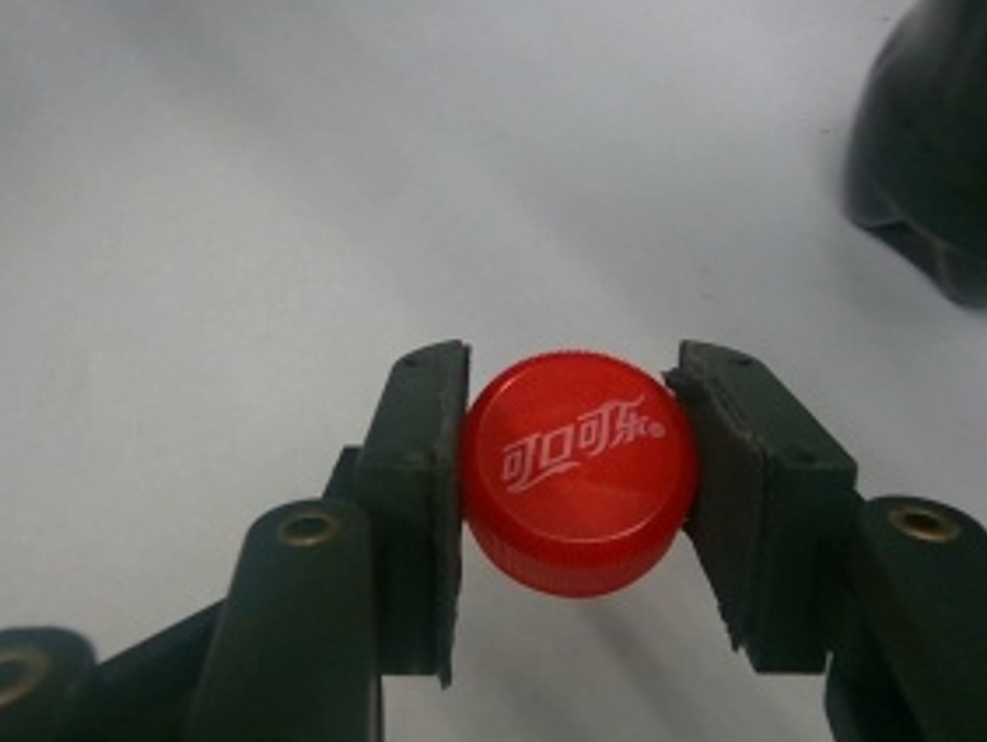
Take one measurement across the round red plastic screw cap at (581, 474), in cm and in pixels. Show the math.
Physical size: about 2.9 cm
Endpoints: (581, 351), (581, 596)
Apparent size = 596 - 351 = 245 px
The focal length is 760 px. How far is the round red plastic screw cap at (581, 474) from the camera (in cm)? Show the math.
Distance from the camera = focal length * physical size / apparent size = 760 * 2.9 / 245 = 9.0 cm
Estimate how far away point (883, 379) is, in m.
0.144
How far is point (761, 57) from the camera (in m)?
0.179
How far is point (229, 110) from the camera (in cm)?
18.8
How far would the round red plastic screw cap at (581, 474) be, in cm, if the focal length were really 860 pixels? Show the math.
Distance from the camera = focal length * physical size / apparent size = 860 * 2.9 / 245 = 10.2 cm
